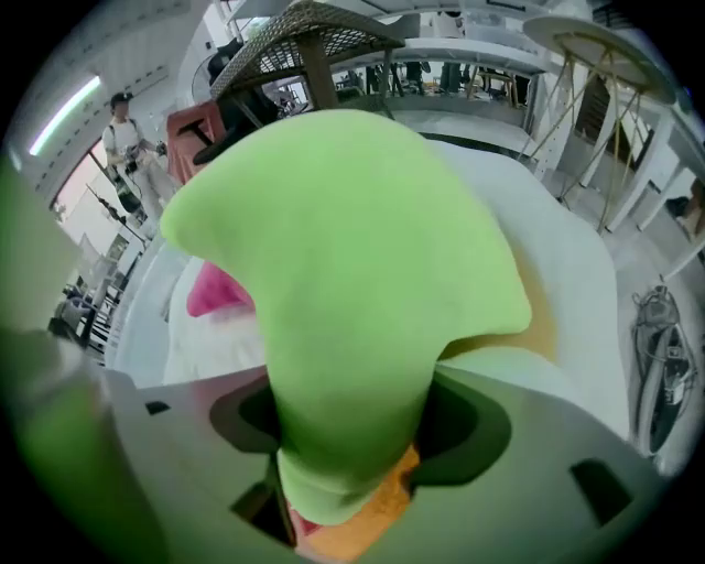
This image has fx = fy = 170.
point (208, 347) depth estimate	0.240 meters
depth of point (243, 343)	0.252 meters
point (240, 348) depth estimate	0.246 meters
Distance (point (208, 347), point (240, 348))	0.075 meters
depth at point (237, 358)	0.234 meters
